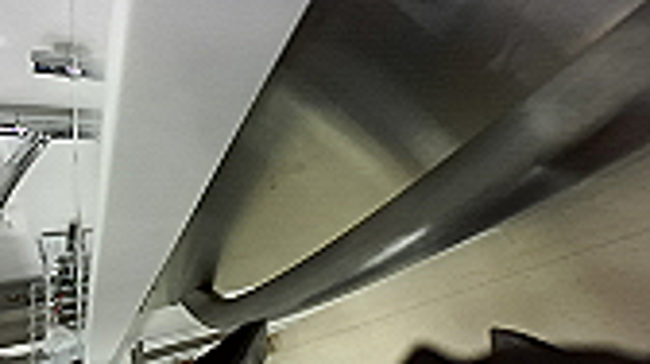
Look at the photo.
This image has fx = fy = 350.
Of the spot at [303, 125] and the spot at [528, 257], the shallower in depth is the spot at [303, 125].
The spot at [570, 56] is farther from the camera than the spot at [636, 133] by 1.5 inches.
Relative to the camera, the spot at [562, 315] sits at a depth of 29.8 inches.
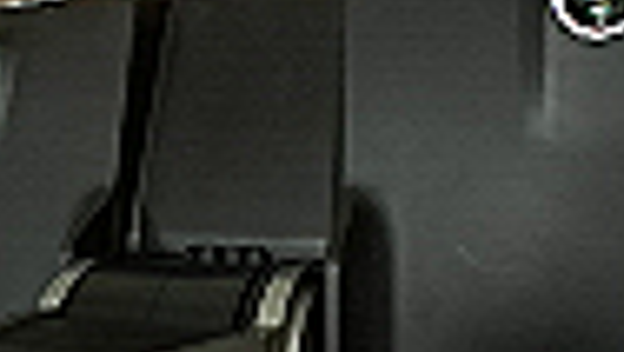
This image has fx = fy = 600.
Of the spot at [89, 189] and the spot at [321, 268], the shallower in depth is the spot at [321, 268].
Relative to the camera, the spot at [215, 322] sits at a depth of 13.8 inches.
